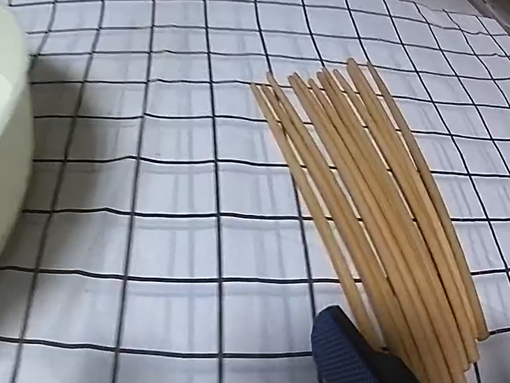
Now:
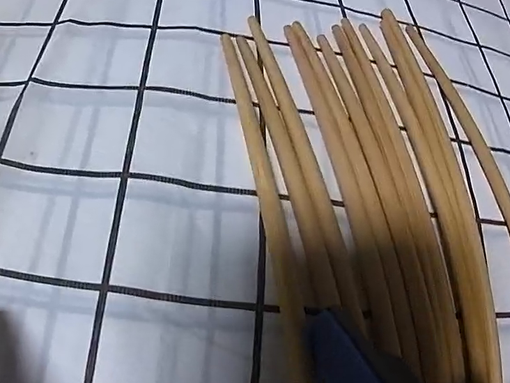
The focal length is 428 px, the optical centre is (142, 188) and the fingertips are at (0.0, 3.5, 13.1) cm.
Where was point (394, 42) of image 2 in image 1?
[356, 78]
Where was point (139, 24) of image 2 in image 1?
[201, 80]
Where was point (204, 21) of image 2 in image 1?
[240, 78]
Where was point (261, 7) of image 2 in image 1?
[272, 66]
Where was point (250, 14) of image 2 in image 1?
[266, 71]
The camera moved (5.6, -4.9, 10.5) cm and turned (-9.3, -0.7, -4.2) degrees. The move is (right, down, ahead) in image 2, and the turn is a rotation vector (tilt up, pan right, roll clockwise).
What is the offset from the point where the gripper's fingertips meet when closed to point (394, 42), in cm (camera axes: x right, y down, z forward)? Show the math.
In image 1: (356, 78)
Lens distortion: too large to triangulate
Depth: about 17.7 cm
Right of the camera: about 12.6 cm
Down from the camera: about -7.2 cm
From the fingertips = (right, down, depth) - fingertips = (12.6, -7.2, 17.7) - (0.0, 3.5, 13.1) = (12.6, -10.7, 4.6) cm
Would closing now pinch that exact spot? no
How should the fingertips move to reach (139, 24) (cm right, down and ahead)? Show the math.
In image 1: (201, 80)
Lens distortion: small
With the camera's turn undone = (201, 80) rotated by (9.3, 0.7, 4.2) degrees = (221, 7)
Parallax in x = 221 - 139 = 82 px
Pixels from centre = 221 - 142 = 79 px
Depth = (focal length * move right - pixels from centre * move ahead) / parallax = (428 * 5.6 - 79 * 10.5) / 82 = (2396.8 - 829.5) / 82 = 1567.3 / 82 = 19.1 cm
Right of the camera: about -0.1 cm
Down from the camera: about -7.7 cm
From the fingertips = (right, down, depth) - fingertips = (-0.1, -7.7, 19.1) - (0.0, 3.5, 13.1) = (-0.1, -11.2, 6.0) cm
Would closing now pinch that exact spot? no
